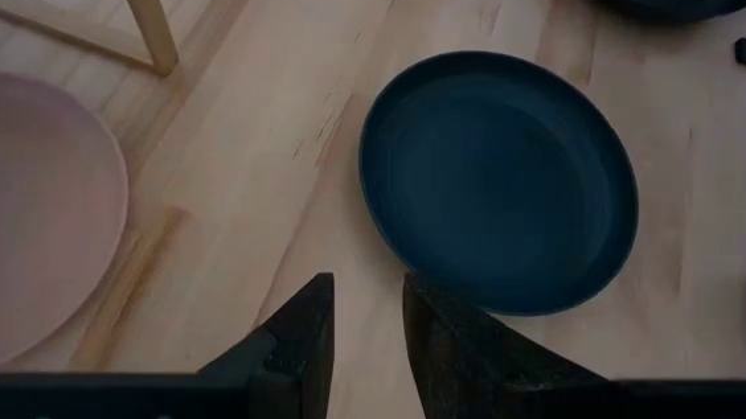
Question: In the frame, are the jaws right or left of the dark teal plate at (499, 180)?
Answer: left

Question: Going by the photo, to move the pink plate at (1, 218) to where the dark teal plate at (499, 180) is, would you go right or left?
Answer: right

